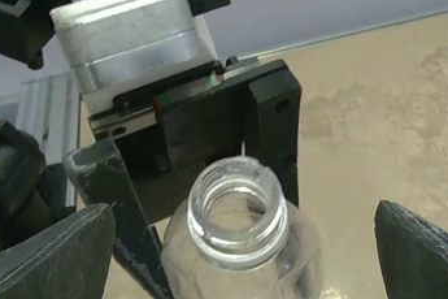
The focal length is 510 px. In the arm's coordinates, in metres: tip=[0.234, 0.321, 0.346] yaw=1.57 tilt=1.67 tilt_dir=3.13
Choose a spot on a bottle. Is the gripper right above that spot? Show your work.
Bottle: at (240, 255)
Where the gripper would land: (246, 235)
Gap right in the picture: about -0.003 m
Gap up in the picture: about -0.005 m
Picture right, in the arm's axes = (cos(yaw), sin(yaw)) = (cos(1.57), sin(1.57)) = (0.001, 1.000)
Picture up, in the arm's axes = (-sin(yaw), cos(yaw)) = (-1.000, 0.001)
Move = gap right * picture right + gap up * picture up = -0.003 * (0.001, 1.000) + (-0.005) * (-1.000, 0.001) = (0.005, -0.003) m
Goal = tip + move = (0.234, 0.321) + (0.005, -0.003) = (0.239, 0.318) m
Distance to move = sqrt(0.005^2 + (-0.003)^2) = 0.006 m
Lined up (within 0.02 m)? 0.006 < 0.02, so yes
